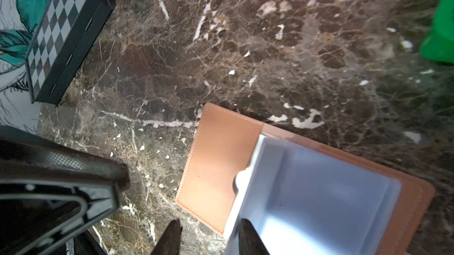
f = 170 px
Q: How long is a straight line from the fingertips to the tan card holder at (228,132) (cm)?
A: 8.2 centimetres
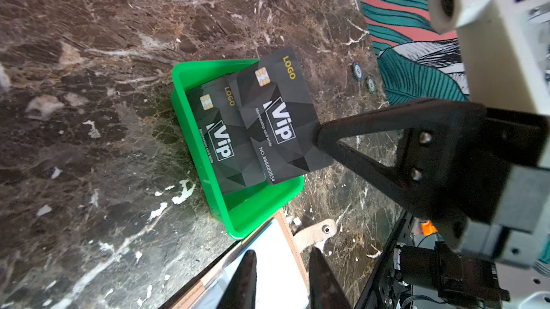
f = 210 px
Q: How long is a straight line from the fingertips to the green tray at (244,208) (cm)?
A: 11.3 centimetres
